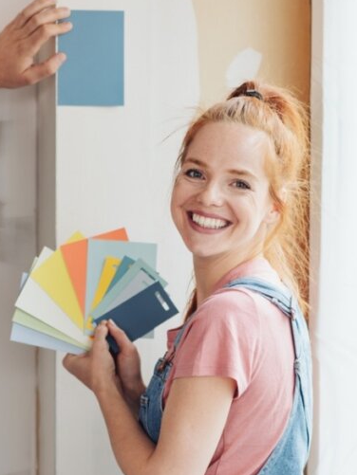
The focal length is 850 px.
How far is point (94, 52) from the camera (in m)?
1.832
